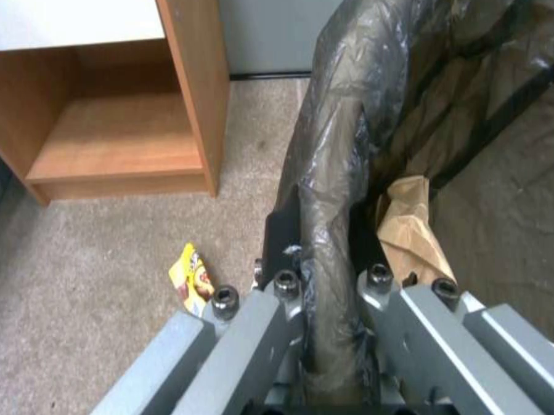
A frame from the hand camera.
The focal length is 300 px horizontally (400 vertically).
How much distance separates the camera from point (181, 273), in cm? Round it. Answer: Approx. 53 centimetres
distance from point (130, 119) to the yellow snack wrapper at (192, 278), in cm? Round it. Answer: Approx. 35 centimetres
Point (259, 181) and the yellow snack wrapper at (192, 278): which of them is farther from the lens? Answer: Point (259, 181)
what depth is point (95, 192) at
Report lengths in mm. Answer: Approx. 653 millimetres
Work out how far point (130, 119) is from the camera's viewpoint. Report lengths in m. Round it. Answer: Approx. 0.68 metres
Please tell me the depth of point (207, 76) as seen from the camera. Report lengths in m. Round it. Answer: Approx. 0.61 metres
